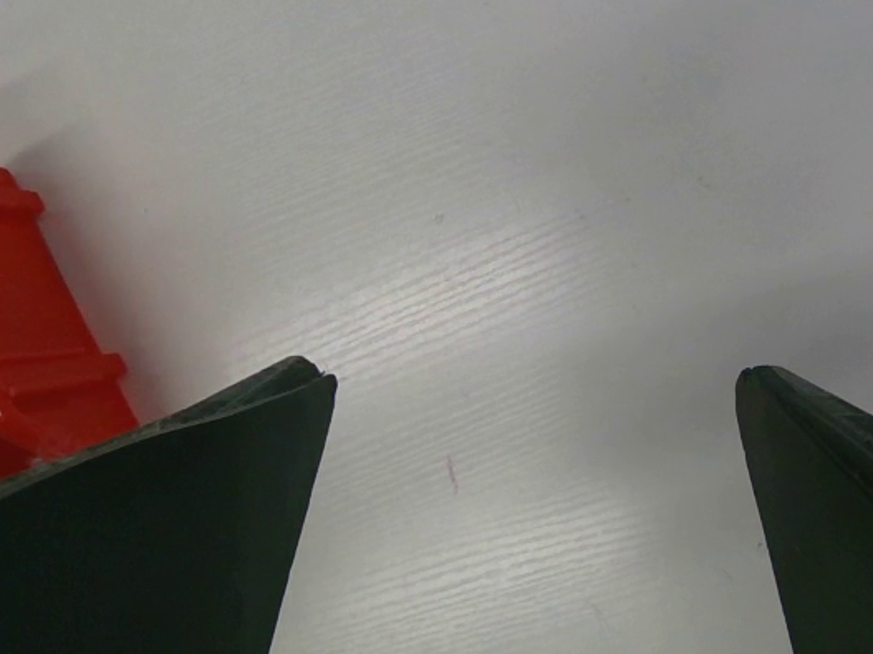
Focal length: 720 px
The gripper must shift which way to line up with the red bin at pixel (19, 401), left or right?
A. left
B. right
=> A.
